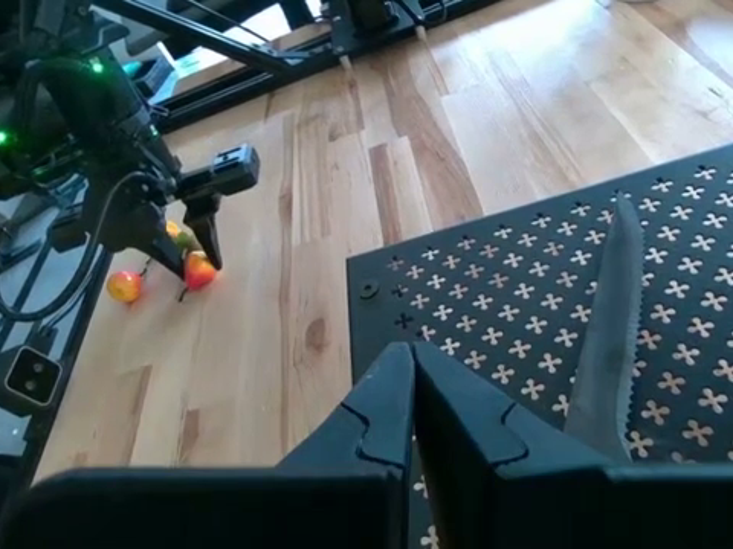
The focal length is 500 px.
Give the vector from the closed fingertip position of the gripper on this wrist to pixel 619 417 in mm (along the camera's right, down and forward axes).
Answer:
(63, 24, 34)

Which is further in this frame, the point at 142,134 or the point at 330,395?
the point at 142,134

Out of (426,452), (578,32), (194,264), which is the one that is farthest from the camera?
(578,32)

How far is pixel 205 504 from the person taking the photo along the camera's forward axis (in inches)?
1.36

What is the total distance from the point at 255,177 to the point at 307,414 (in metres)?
0.20

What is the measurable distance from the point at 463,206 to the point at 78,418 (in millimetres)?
378

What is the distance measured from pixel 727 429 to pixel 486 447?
0.373 feet

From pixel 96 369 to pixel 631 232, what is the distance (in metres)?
0.45

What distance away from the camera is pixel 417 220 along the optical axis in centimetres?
43.3

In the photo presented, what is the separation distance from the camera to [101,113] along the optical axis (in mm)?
354

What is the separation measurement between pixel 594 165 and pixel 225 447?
36.2 centimetres

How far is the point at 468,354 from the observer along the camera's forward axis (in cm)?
17.8

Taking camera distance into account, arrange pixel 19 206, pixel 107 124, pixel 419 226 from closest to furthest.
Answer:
pixel 107 124, pixel 419 226, pixel 19 206

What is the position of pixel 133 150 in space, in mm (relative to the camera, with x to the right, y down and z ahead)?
(-178, -95, 374)

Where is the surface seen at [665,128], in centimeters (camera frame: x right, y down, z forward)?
(24.5, -12.0, 39.9)

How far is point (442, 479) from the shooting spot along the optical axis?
8.0 centimetres

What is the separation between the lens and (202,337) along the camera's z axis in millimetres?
433

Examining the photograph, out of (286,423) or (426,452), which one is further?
(286,423)

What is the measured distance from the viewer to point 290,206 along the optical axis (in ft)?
1.67

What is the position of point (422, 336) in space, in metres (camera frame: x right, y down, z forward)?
(0.022, 0.024, 0.190)

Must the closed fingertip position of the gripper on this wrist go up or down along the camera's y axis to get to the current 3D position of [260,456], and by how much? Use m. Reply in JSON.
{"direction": "down", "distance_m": 0.107}

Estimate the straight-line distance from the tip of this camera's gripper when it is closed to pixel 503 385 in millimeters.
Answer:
69

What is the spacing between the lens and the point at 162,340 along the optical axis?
17.65 inches

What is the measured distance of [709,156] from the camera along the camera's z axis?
195 millimetres

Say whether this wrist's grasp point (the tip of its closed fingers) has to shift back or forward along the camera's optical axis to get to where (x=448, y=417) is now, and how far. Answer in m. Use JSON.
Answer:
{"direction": "back", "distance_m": 0.035}

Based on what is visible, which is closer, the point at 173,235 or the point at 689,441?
the point at 689,441
